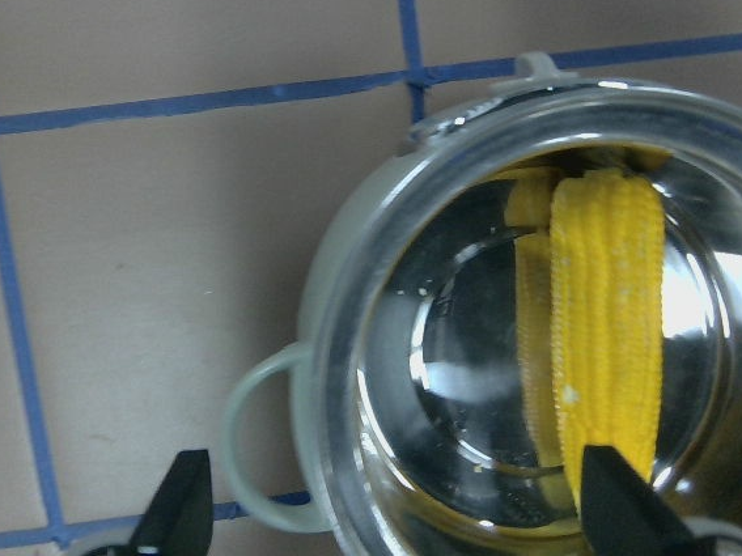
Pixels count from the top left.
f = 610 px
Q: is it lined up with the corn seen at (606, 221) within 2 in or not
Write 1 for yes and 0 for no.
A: 0
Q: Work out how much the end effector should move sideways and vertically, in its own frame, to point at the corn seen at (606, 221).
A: right 4.0 in, up 2.2 in
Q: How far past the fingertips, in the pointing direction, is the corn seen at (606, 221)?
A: around 4.3 in
